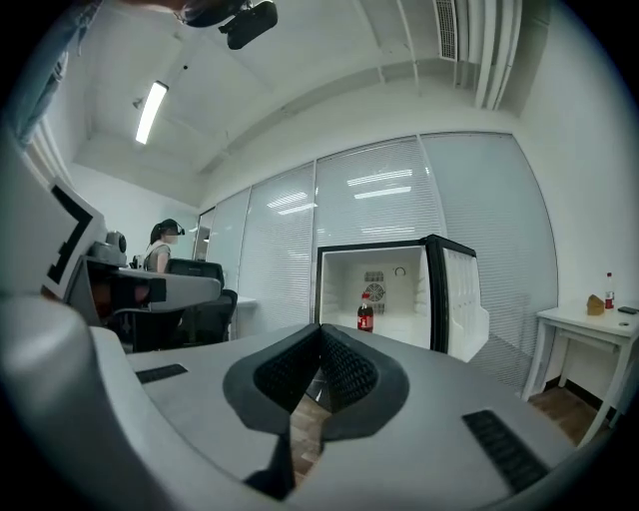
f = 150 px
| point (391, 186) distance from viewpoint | 1160 millimetres |
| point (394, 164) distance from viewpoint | 1174 millimetres |
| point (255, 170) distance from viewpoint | 2129 millimetres |
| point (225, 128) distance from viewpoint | 2010 millimetres |
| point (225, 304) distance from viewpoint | 778 millimetres |
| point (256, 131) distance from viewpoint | 2227 millimetres |
